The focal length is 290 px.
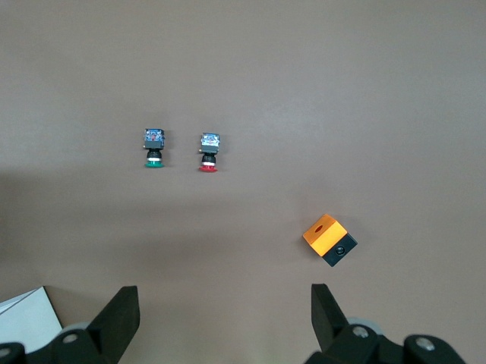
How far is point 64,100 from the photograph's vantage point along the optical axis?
0.62 m

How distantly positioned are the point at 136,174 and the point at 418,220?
641 millimetres

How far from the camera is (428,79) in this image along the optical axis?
630mm

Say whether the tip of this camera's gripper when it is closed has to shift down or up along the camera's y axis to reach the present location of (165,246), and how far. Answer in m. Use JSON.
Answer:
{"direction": "down", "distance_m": 0.082}

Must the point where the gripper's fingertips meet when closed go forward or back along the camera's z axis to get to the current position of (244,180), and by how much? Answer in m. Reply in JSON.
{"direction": "forward", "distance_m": 0.482}

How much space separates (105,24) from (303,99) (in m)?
0.44

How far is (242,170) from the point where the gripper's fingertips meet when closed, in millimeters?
488

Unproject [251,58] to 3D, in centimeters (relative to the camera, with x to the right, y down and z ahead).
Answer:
(1.3, -26.3, 61.9)

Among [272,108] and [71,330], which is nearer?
[71,330]

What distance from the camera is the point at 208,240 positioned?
65.9 cm

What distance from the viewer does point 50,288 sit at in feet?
2.17

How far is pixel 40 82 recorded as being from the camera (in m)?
0.61

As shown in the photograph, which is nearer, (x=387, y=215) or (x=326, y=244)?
(x=326, y=244)

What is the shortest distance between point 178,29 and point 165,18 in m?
0.03

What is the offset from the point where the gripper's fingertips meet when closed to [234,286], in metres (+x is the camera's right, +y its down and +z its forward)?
(-0.012, 0.177, 0.508)

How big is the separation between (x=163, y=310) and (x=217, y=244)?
204 millimetres

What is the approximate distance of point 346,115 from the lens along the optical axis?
635mm

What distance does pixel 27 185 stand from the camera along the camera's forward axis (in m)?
0.64

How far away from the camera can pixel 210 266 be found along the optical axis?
66.5cm

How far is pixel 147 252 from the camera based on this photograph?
0.66 metres

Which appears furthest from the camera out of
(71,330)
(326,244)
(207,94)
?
(207,94)

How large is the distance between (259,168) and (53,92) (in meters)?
0.47

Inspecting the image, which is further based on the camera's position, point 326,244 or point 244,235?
point 244,235

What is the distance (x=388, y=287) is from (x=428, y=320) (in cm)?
13.2

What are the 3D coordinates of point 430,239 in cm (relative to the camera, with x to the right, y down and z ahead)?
(42.5, 12.9, 66.8)

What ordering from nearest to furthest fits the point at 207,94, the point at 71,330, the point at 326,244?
the point at 71,330
the point at 326,244
the point at 207,94

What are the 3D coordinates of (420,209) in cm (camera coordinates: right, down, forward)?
(39.7, 6.0, 66.0)
